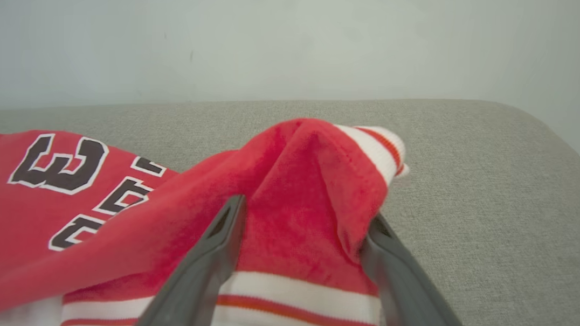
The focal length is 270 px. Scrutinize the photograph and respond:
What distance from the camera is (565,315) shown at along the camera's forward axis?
0.142 metres

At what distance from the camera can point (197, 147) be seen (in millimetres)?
269

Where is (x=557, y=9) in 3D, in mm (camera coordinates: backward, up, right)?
(-401, 259, 446)

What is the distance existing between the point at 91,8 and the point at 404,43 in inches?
19.68

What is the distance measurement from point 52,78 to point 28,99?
3.12 inches

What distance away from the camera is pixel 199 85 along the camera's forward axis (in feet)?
1.643

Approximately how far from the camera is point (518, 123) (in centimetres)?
31.3

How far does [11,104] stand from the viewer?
0.520m

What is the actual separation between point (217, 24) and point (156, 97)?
186 millimetres

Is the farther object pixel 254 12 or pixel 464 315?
pixel 254 12

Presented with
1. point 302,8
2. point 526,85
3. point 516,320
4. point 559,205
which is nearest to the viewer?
point 516,320

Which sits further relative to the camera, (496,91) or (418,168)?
(496,91)

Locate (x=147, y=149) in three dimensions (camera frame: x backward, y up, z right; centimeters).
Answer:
(-26.9, 1.3, -14.0)

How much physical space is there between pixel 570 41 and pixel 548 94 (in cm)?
10.9

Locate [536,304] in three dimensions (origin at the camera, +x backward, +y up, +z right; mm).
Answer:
(-148, -89, 154)

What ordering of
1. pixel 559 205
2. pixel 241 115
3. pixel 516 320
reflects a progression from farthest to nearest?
pixel 241 115 → pixel 559 205 → pixel 516 320

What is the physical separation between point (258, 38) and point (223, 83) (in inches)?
4.15

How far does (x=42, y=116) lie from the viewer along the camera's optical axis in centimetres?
34.4

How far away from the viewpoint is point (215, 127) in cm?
30.0

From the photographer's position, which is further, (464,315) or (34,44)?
(34,44)

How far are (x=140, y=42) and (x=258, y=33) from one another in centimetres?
19.4

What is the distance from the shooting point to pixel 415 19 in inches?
16.56

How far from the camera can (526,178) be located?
231mm
